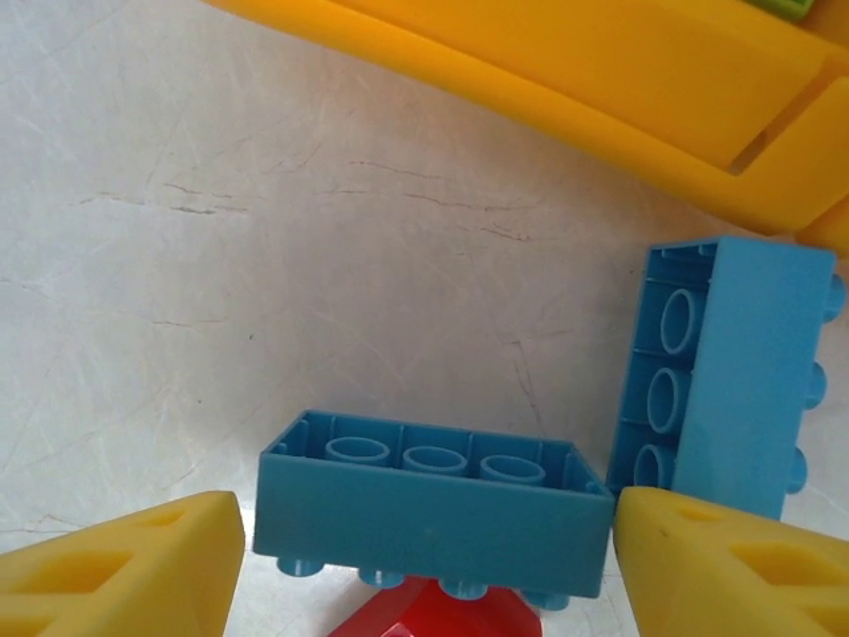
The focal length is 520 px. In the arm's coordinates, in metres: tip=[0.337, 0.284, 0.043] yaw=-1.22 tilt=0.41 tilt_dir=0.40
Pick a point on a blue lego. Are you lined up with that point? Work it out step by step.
Blue lego: at (723, 381)
Where the gripper would land: (426, 517)
Gap right in the picture ≈ 0.050 m
Gap up in the picture ≈ 0.024 m
Picture right, in the arm's axes = (cos(yaw), sin(yaw)) = (cos(-1.22), sin(-1.22)) = (0.344, -0.939)
Picture up, in the arm's axes = (-sin(yaw), cos(yaw)) = (0.939, 0.344)
Move = gap right × picture right + gap up × picture up = 0.050 × (0.344, -0.939) + 0.024 × (0.939, 0.344) = (0.040, -0.039) m
Target = tip + move = (0.337, 0.284) + (0.040, -0.039) = (0.377, 0.245) m
Distance to move = √(0.040² + (-0.039)²) = 0.056 m
Lined up (within 0.02 m)? 0.056 ≥ 0.02, so no
